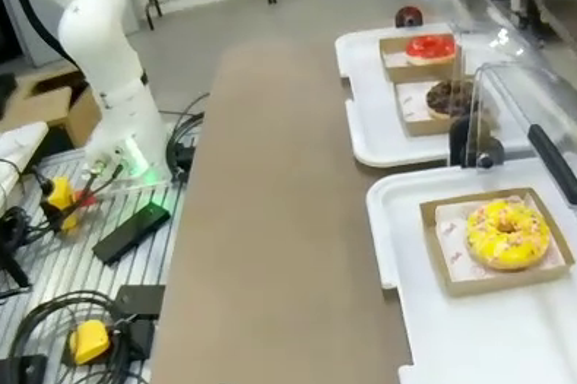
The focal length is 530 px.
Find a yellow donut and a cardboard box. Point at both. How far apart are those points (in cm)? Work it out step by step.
Yellow donut: at (507, 232), depth ~ 58.6 cm
Cardboard box: at (539, 273), depth ~ 53.6 cm
Offset in the image plane ~ 5.0 cm
Depth offset = 58.6 - 53.6 = 5.0 cm
Total distance = sqrt(offset in the image plane**2 + depth offset**2) = sqrt(5.0**2 + 5.0**2) = 7.1 cm
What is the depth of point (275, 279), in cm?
60.1
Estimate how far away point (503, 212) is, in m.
0.584
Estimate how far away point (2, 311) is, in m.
0.811
